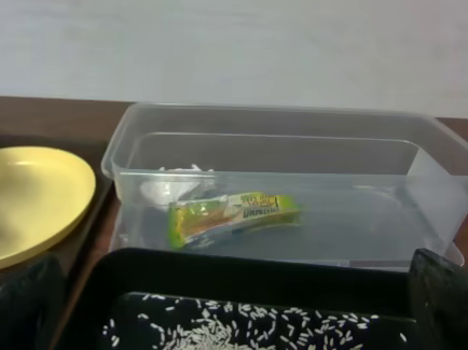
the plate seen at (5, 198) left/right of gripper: Left
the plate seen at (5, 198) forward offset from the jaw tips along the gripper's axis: 0.24m
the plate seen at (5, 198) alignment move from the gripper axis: Left: 0.23m, down: 0.12m
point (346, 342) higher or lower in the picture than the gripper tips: Lower
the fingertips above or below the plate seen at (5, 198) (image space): Below
